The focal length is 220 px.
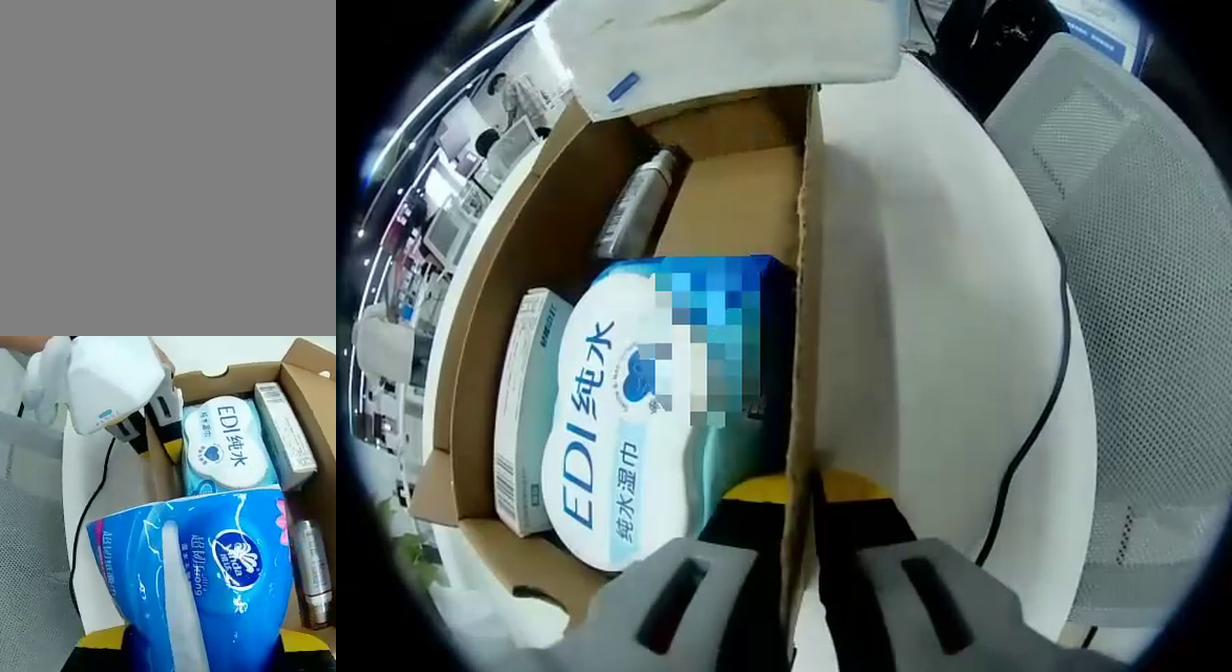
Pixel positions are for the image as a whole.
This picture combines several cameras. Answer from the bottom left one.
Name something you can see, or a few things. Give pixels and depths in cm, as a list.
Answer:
- wet-wipe pack (226, 449): 19.9 cm
- soft blue tissue pack (205, 611): 7.4 cm

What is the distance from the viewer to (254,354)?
30.3 centimetres

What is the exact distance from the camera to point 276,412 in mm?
195

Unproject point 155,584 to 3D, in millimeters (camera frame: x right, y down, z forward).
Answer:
(-5, 30, 80)

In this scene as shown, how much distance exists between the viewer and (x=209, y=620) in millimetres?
73

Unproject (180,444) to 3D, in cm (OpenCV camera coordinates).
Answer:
(1.2, -6.4, 23.3)

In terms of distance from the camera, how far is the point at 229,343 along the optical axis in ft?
1.06

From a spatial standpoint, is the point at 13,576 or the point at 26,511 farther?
the point at 26,511

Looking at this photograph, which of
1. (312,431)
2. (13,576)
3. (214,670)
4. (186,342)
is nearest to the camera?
(214,670)

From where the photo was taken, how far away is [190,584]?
7.8cm

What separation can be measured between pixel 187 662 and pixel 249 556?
0.162 ft

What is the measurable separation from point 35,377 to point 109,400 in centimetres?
5.2

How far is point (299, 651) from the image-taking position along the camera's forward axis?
0.07 meters

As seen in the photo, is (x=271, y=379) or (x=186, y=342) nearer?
(x=271, y=379)

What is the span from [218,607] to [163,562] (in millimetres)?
27

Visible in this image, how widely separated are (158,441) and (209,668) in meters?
0.20

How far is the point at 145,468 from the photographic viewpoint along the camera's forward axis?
28.0cm

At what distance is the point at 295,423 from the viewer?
0.19 metres
